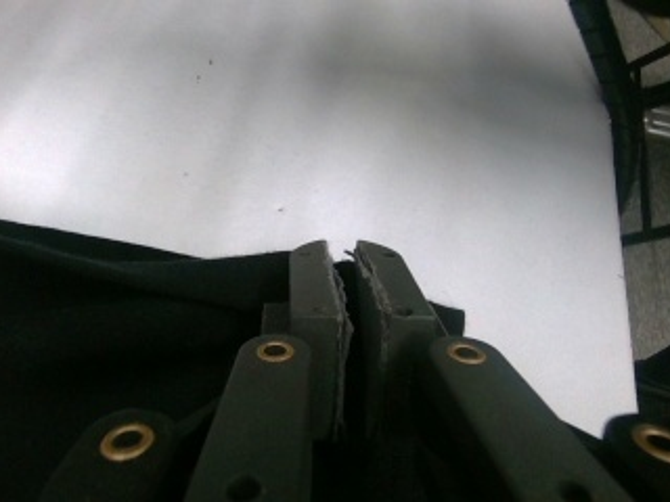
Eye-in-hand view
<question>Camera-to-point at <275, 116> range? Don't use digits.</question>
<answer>eighteen centimetres</answer>
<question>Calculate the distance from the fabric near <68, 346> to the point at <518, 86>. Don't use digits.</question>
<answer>nineteen centimetres</answer>
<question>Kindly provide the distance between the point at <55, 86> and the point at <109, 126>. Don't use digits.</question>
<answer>three centimetres</answer>
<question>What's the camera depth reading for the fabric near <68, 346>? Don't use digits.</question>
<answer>ten centimetres</answer>
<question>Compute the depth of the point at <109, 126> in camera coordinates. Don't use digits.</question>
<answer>sixteen centimetres</answer>
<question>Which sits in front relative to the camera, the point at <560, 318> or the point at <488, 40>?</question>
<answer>the point at <560, 318></answer>
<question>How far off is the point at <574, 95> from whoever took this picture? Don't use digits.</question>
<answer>twenty centimetres</answer>
